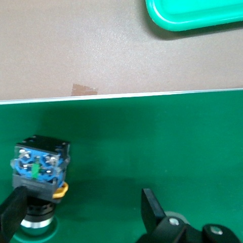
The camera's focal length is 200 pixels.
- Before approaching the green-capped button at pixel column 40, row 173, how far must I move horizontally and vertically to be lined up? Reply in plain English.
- Along its own axes, the gripper should go toward the green-capped button at pixel column 40, row 173 by 0.033 m left and 0.024 m up.
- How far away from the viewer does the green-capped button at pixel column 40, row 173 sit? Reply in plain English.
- The distance between the lens and the green-capped button at pixel column 40, row 173 is 0.145 m.
